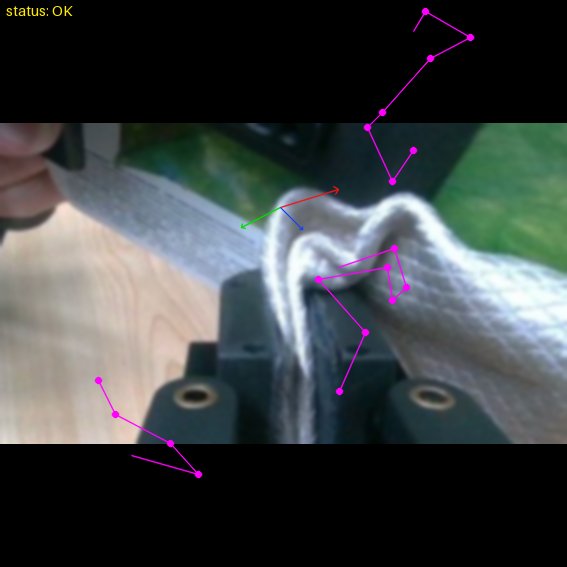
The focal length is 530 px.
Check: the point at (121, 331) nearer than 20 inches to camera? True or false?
True.

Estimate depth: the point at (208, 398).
2.8 inches.

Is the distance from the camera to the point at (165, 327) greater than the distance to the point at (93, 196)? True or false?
True.

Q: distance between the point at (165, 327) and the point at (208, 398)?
7.2 inches.

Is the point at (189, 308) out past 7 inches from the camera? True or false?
True.

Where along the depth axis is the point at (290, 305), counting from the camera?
3.6 inches.

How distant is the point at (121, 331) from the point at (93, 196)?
5.6 inches.

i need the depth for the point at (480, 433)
2.6 inches.

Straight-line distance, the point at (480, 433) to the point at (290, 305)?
1.5 inches.

